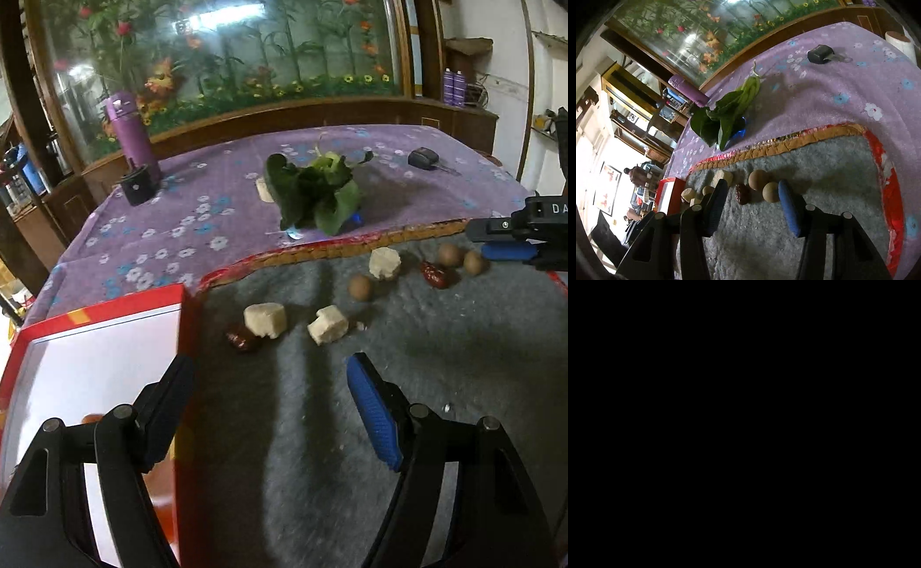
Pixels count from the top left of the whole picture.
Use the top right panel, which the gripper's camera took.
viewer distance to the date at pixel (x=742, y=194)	16 centimeters.
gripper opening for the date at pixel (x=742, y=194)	2 centimeters.
